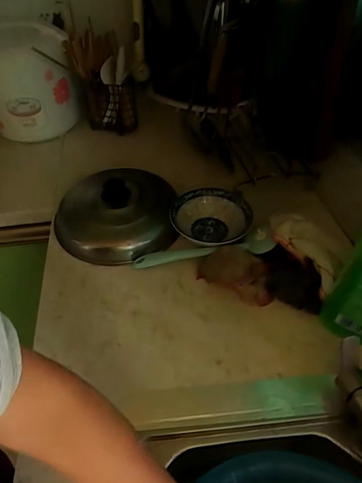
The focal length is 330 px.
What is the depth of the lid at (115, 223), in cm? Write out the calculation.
Endpoints: (53, 232), (177, 233)
Physical size ≈ 25.4 cm
Size in pixels = sqrt((177 - 53)^2 + (233 - 232)^2) = 124 px
Distance = focal length * physical size / size in pixels = 330 * 25.4 / 124 = 67.6 cm
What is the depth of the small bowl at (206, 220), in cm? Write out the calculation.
Endpoints: (169, 217), (253, 217)
Physical size ≈ 16.2 cm
Size in pixels = 253 - 169 = 84 px
Distance = focal length * physical size / size in pixels = 330 * 16.2 / 84 = 63.6 cm
